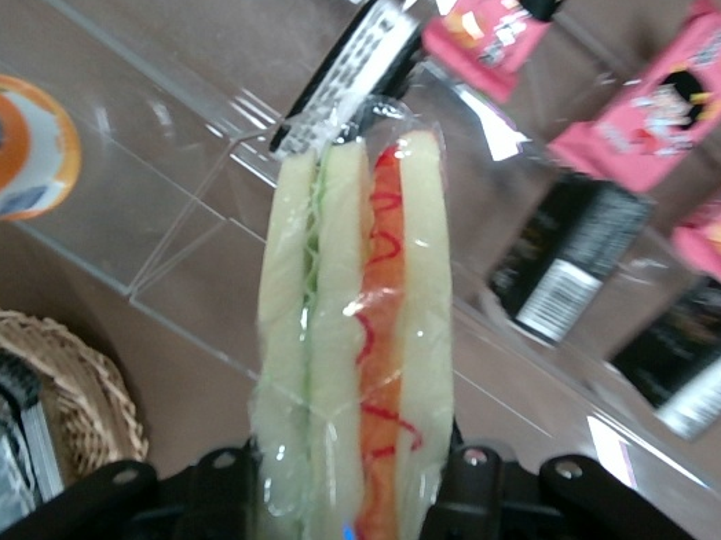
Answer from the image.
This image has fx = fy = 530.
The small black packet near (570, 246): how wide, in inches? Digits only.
1.7
